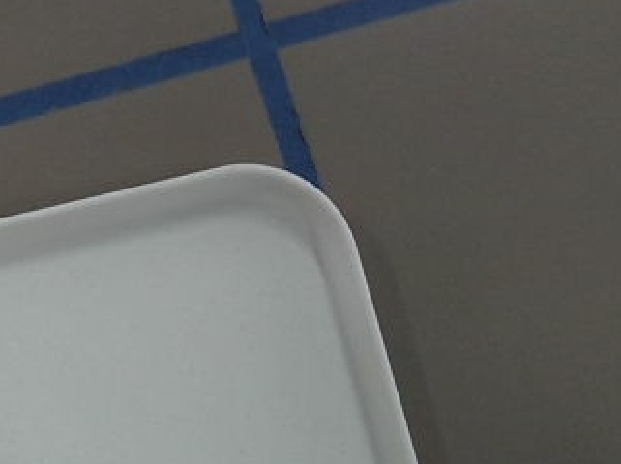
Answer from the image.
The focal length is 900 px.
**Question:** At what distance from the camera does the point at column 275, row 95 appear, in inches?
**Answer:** About 12.0 in.

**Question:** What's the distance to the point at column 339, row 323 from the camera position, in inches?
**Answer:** About 11.4 in.

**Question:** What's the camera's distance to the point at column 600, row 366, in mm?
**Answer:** About 301 mm.

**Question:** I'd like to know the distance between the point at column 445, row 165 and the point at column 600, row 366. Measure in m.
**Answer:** About 0.082 m.

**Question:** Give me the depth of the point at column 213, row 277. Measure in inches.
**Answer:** About 11.3 in.

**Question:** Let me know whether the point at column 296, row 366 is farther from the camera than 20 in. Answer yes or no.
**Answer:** No.

